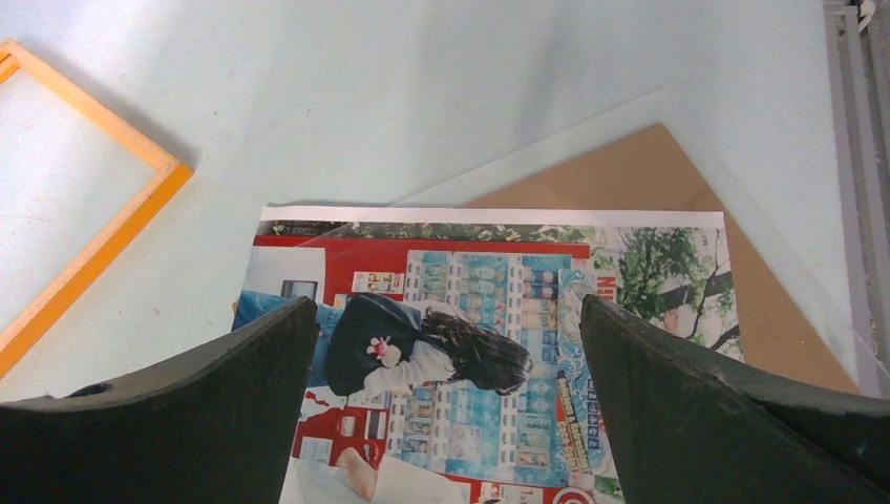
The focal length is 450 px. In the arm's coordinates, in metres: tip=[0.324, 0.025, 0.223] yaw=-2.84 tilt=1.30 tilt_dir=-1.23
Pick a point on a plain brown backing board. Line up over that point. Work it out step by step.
Plain brown backing board: at (591, 183)
Where the gripper would land: (485, 385)
Gap right in the image ≈ 0.094 m
Gap up in the image ≈ 0.164 m
Image right, in the arm's axes = (cos(yaw), sin(yaw)) = (cos(-2.84), sin(-2.84)) = (-0.955, -0.297)
Image up, in the arm's axes = (-sin(yaw), cos(yaw)) = (0.297, -0.955)
Move = gap right × image right + gap up × image up = 0.094 × (-0.955, -0.297) + 0.164 × (0.297, -0.955) = (-0.041, -0.185) m
Target = tip + move = (0.324, 0.025) + (-0.041, -0.185) = (0.283, -0.160) m
Distance to move = √((-0.041)² + (-0.185)²) = 0.189 m
Lined up before moving (within 0.02 m)? 0.189 ≥ 0.02, so no
